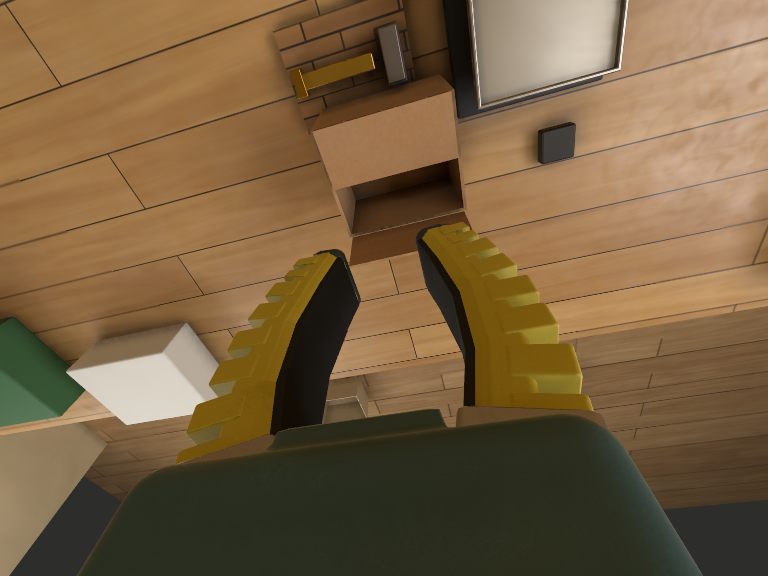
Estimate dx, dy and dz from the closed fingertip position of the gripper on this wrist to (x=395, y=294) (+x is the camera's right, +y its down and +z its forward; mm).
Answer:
(21, 19, 497)

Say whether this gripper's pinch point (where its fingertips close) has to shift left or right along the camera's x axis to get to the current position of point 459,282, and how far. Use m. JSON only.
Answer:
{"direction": "right", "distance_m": 0.021}

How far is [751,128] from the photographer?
46.9 centimetres

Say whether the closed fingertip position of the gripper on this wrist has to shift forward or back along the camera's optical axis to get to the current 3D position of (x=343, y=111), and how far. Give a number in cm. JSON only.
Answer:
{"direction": "forward", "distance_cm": 26.1}

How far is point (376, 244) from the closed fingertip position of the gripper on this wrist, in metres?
0.285

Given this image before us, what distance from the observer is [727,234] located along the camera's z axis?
560mm

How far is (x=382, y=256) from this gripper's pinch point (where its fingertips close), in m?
0.258

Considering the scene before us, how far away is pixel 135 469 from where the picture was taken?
8.576ft

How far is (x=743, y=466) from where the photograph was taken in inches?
97.47

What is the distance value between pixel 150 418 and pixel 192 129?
61.4 cm

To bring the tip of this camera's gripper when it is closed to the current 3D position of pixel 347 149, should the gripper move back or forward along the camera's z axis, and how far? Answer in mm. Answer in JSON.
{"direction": "forward", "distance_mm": 233}

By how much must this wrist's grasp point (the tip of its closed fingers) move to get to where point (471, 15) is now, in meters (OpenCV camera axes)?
(0.090, -0.276, 0.202)

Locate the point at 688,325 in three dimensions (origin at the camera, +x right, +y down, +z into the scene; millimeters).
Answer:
(1591, 196, 1725)

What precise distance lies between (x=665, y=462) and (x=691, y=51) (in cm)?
310.3

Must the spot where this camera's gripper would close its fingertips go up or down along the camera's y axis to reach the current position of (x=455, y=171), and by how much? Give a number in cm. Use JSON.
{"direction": "up", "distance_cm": 14.6}

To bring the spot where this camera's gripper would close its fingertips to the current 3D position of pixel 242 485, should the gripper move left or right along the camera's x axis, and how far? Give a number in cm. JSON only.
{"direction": "left", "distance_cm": 2.2}

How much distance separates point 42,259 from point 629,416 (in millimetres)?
2860

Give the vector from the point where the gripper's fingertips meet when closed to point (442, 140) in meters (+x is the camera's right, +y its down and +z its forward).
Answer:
(0.064, -0.158, 0.228)

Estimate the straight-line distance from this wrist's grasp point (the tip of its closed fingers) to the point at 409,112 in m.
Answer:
0.277

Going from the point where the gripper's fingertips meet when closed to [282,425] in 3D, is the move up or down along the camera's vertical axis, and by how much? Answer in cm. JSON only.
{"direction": "down", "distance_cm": 3.7}
